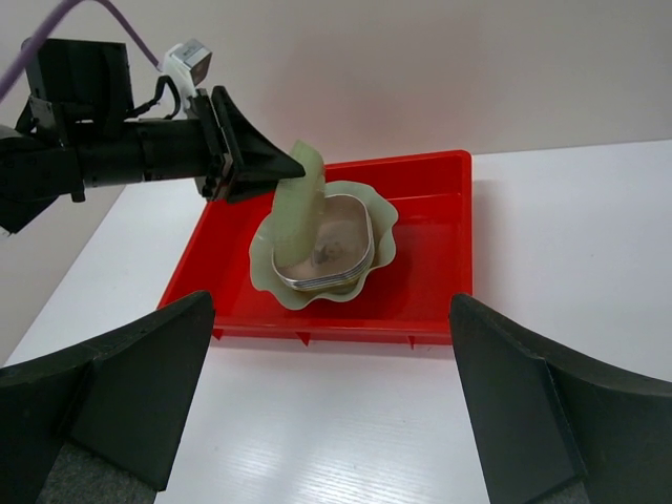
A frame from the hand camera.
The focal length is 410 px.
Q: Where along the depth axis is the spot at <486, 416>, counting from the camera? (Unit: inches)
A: ~4.3 inches
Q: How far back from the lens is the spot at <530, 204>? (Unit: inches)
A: ~23.8 inches
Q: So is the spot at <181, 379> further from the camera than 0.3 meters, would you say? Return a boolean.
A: false
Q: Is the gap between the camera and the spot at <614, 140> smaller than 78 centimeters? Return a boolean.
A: true
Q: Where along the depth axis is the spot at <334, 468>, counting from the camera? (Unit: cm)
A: ~46.3 centimeters
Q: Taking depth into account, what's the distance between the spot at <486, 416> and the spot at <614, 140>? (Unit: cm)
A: ~66.1 centimeters
